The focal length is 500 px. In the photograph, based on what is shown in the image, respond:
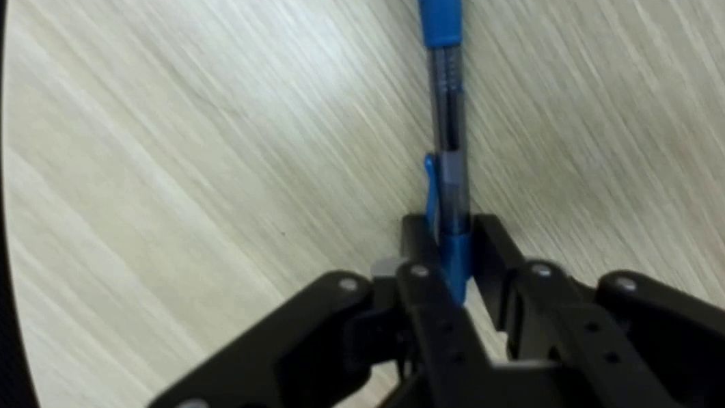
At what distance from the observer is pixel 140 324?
0.581ft

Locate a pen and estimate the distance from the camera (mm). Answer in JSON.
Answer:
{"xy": [448, 109], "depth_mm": 144}

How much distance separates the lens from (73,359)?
183mm

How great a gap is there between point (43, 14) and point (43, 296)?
0.311 ft

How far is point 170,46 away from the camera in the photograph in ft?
0.467

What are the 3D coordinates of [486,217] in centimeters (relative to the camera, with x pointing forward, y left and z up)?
(16.4, -4.0, -0.4)

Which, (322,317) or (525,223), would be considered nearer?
(322,317)

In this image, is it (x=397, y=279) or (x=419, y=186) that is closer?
(x=397, y=279)

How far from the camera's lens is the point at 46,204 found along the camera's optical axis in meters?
0.160

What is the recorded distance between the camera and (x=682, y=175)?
0.523ft

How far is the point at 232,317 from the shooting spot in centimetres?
17.7

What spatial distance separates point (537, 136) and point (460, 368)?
92 millimetres

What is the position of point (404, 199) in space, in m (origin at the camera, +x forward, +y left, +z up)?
(0.162, -0.013, 0.001)

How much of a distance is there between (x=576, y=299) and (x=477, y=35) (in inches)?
3.02

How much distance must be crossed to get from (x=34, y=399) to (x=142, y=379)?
27.1 centimetres

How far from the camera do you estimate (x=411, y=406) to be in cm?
8.6

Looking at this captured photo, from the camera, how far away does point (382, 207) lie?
0.163 meters

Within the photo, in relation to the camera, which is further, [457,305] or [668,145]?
[668,145]
